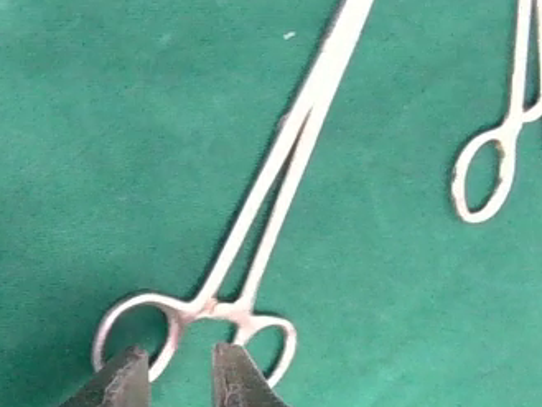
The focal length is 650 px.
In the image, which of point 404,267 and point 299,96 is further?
point 404,267

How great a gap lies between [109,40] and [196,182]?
0.04 meters

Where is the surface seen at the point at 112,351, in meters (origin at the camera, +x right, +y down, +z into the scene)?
(-0.037, 0.035, 0.148)

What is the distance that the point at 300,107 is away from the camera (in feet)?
0.51

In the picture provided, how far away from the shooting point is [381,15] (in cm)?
16.2

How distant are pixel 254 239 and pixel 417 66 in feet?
0.20

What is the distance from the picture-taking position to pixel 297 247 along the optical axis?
0.17 m

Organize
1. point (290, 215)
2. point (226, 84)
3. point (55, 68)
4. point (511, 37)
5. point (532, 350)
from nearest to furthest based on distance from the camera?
point (55, 68) → point (226, 84) → point (290, 215) → point (511, 37) → point (532, 350)

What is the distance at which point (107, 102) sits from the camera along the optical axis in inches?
5.06

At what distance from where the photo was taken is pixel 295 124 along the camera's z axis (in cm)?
15.7

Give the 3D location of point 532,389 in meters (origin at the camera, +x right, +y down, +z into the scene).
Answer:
(0.110, 0.078, 0.274)

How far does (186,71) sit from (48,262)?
4.9 cm

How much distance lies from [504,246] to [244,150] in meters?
0.12

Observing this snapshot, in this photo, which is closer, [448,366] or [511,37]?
[511,37]

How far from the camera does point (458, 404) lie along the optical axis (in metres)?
0.24

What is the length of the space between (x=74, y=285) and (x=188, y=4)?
63 millimetres

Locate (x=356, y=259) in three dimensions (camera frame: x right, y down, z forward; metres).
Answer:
(0.024, 0.016, 0.185)

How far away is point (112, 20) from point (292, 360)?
0.11 m

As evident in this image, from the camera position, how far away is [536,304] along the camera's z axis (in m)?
0.25

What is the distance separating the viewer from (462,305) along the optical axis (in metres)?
0.22

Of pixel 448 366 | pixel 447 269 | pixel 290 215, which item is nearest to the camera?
pixel 290 215

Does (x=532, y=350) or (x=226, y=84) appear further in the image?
(x=532, y=350)

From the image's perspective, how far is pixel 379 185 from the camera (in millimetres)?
181
